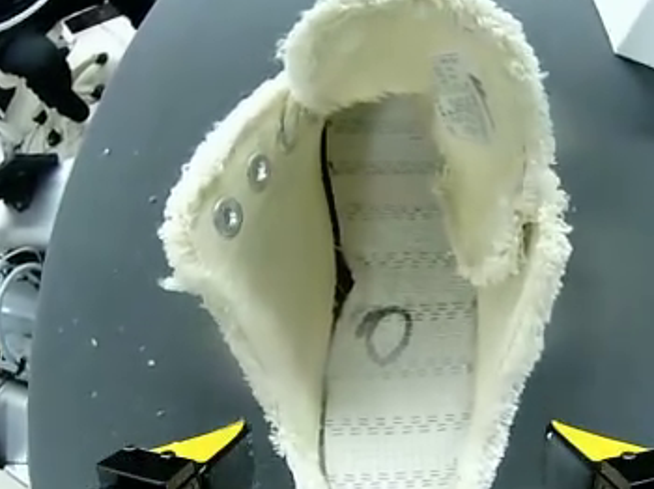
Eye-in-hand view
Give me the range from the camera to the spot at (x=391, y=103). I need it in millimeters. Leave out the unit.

204

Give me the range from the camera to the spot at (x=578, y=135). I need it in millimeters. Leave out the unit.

194

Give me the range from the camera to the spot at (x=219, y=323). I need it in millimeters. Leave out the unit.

103

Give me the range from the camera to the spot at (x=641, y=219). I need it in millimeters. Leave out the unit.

173

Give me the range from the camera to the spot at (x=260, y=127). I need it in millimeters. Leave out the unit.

112

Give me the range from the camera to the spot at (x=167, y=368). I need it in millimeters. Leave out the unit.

180

